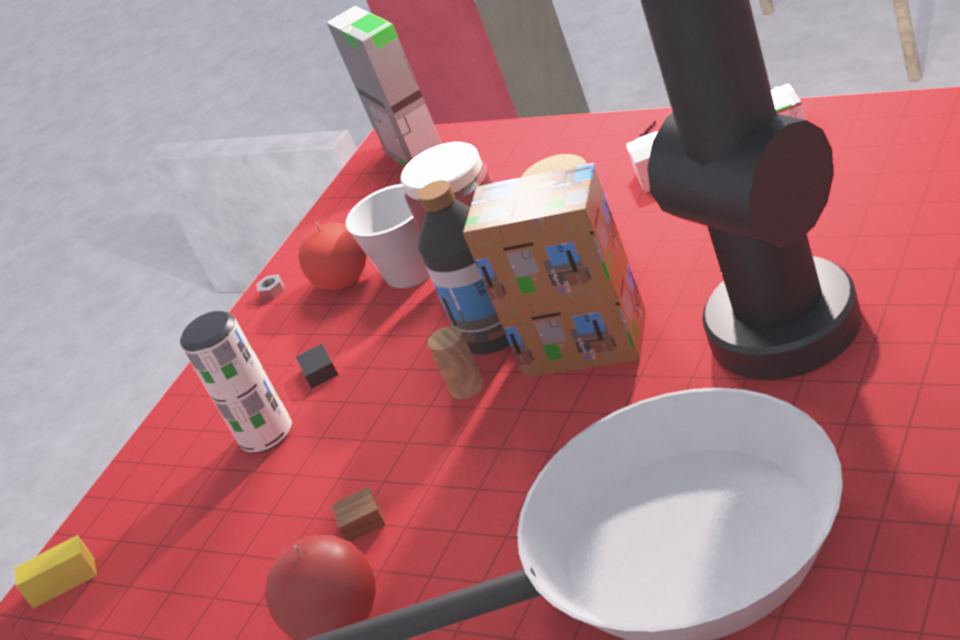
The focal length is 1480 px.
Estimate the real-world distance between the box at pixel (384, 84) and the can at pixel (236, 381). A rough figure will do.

44 centimeters

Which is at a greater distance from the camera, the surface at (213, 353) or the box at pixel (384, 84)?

The box at pixel (384, 84)

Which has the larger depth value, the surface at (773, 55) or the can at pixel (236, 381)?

The surface at (773, 55)

